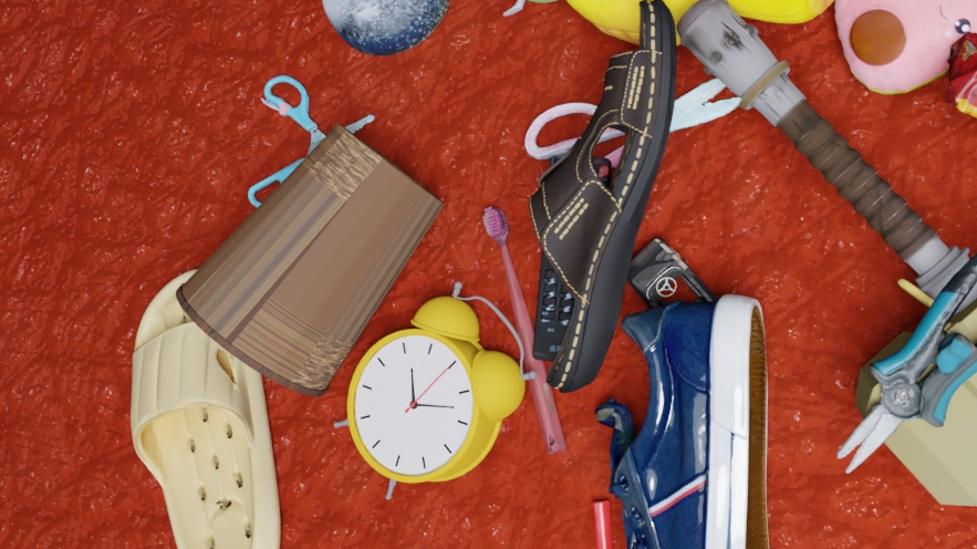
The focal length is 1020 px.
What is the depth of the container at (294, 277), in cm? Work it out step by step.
Edge pixels: (385, 158), (236, 358)
Physical span ≈ 18.7 cm
Span in pixels = √((385 − 236)² + (358 − 158)²) = 249 px
Distance from the camera = focal length × physical span / span in pixels = 1020 × 18.7 / 249 = 76.6 cm
